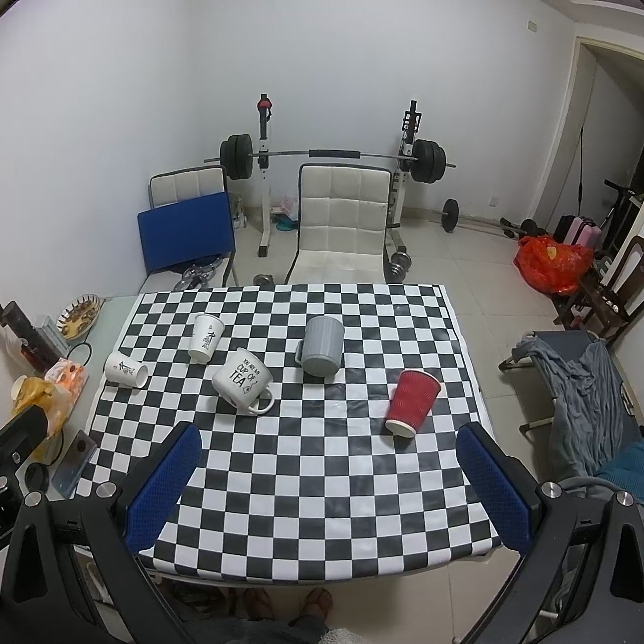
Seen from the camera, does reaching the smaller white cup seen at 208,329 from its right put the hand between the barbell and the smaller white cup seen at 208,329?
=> Yes.
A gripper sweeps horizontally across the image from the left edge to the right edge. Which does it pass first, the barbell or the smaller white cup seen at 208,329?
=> The smaller white cup.
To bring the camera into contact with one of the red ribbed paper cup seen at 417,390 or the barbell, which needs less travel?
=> The red ribbed paper cup.
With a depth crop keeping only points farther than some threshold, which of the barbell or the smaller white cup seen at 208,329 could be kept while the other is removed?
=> The barbell.
